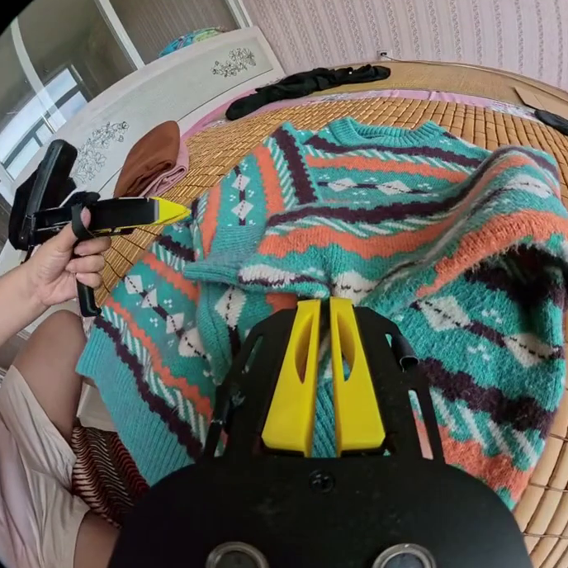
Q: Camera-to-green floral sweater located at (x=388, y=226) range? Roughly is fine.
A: About 0.20m.
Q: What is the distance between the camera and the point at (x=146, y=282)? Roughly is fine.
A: About 0.32m.
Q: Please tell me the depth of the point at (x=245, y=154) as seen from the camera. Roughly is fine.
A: About 0.52m.
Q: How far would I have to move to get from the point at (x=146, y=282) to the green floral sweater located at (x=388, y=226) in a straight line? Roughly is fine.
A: About 0.33m.
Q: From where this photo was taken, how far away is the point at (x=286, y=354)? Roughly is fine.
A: About 0.08m.
